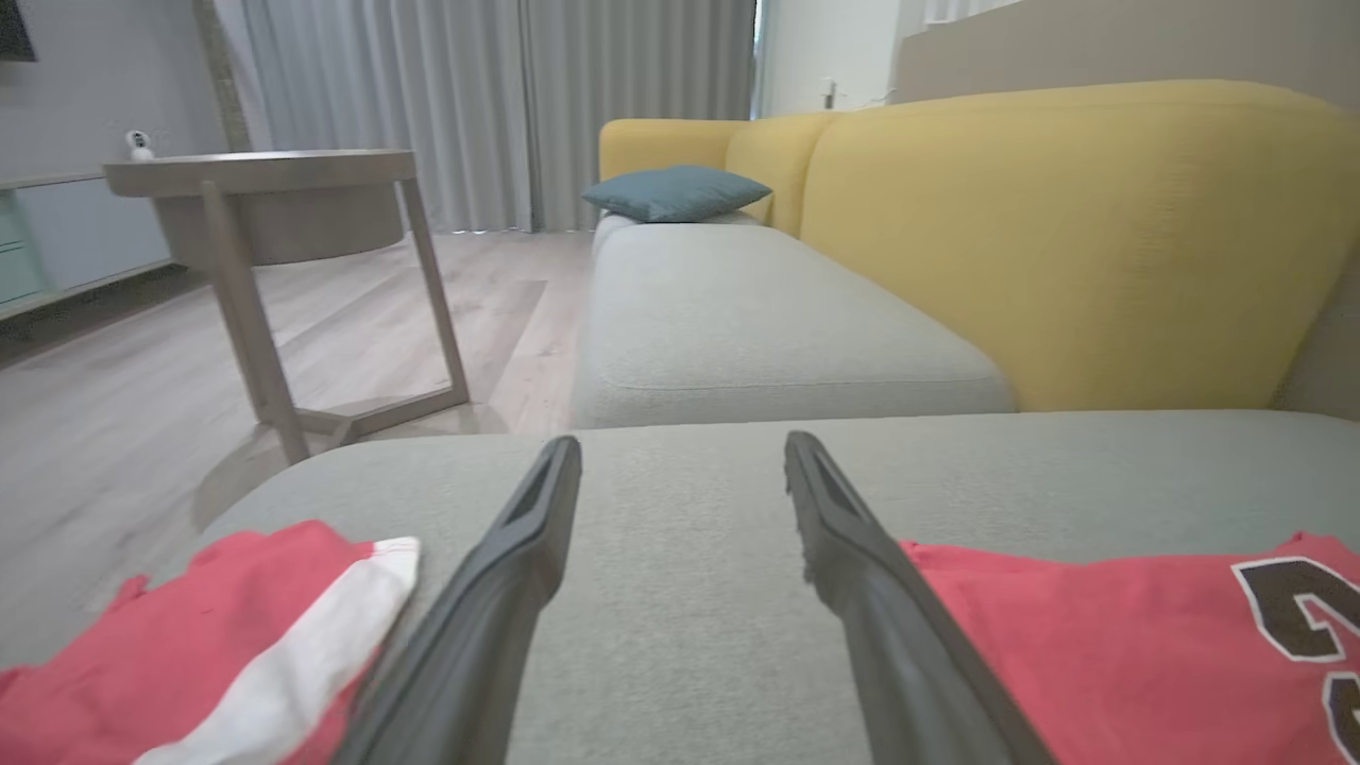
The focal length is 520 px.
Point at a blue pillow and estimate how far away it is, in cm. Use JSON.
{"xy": [675, 192], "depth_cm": 161.4}
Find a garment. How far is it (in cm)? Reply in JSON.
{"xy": [1115, 648], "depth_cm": 19.6}
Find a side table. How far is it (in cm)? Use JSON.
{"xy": [266, 192], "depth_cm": 73.8}
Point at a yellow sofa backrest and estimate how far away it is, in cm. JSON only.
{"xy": [1064, 235], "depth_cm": 61.9}
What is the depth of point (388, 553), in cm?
28.8
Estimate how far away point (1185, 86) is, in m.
0.533
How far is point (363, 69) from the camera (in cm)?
306.1
